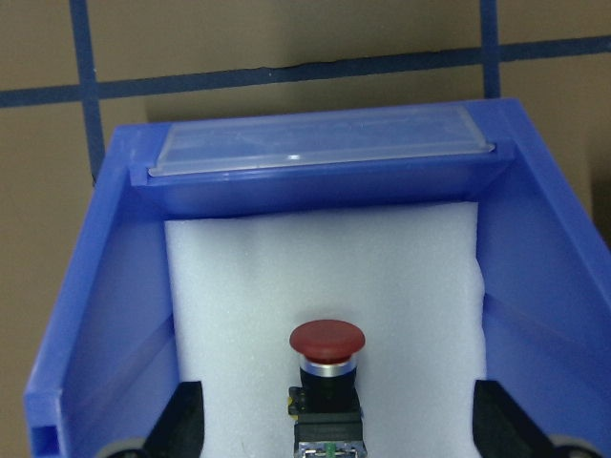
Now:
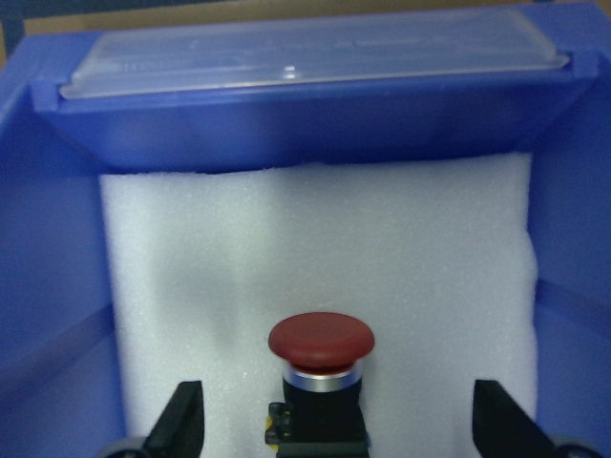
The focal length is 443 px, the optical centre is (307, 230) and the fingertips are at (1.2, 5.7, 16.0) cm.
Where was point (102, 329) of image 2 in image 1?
[167, 335]
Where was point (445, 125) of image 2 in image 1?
[413, 186]
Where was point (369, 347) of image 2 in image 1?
[361, 345]
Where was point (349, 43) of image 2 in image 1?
[347, 131]
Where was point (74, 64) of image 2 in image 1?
[157, 151]
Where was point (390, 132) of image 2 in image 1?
[376, 189]
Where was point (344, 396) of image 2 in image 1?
[344, 379]
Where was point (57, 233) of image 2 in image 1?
[137, 268]
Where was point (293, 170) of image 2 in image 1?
[305, 215]
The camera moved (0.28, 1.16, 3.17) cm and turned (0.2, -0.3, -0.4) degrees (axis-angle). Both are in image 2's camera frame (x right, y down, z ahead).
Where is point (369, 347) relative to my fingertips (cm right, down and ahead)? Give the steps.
In image 1: (361, 345)
Lens distortion: small
Without the rotation = (361, 345) rotated by (-0.2, 0.3, 0.4) degrees = (363, 347)
Parallax in x = 363 − 369 = -6 px, too small to triangulate
Depth by eye ≈ 15.4 cm
Right of the camera = (x − centre x) × depth ÷ focal length = (369 − 307) × 15.4 ÷ 443 = 2.2 cm
Down from the camera = (y − centre y) × depth ÷ focal length = (347 − 230) × 15.4 ÷ 443 = 4.1 cm
Offset = (right, down, depth) − fingertips = (2.2, 4.1, 15.4) − (1.2, 5.7, 16.0) = (1.0, -1.6, -0.6) cm
If I closed now, would that point be between the fingertips? maybe
